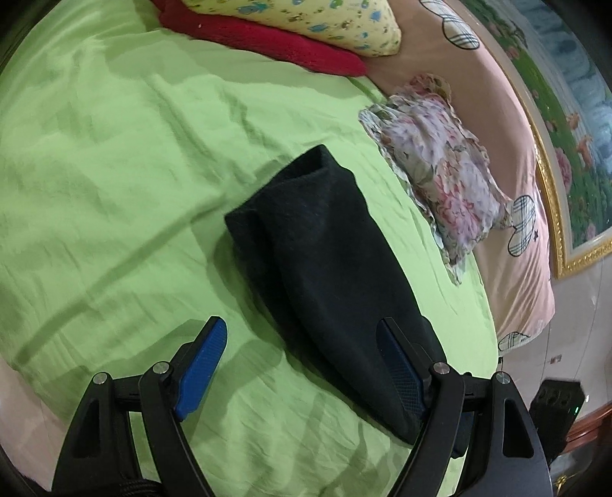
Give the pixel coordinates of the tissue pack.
I don't see the tissue pack anywhere in the frame.

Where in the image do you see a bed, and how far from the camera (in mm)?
x=114, y=172, 96mm

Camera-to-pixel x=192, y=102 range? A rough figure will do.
About 144mm from the camera.

